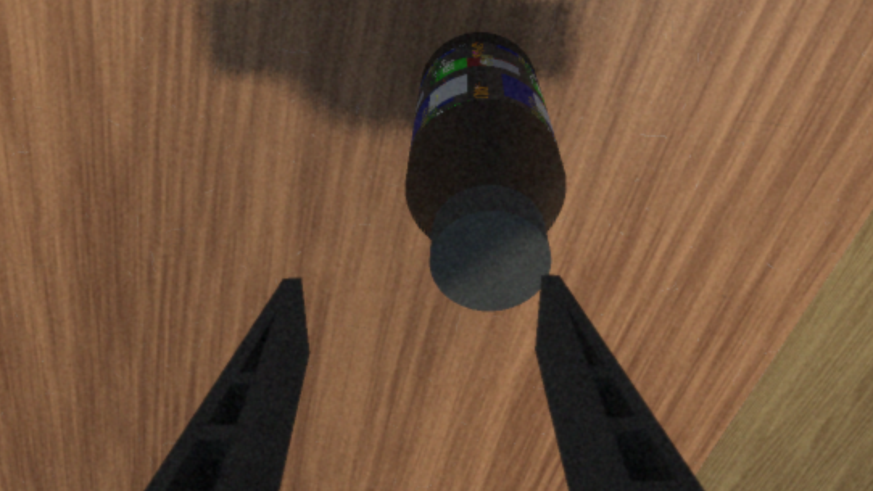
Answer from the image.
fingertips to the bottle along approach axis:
0.066 m
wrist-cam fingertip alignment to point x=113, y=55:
0.122 m to the left; 0.003 m up
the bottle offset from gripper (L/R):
0.016 m to the right
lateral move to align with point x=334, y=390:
0.050 m to the left
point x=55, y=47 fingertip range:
0.230 m
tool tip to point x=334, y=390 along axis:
0.186 m
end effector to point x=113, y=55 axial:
0.178 m
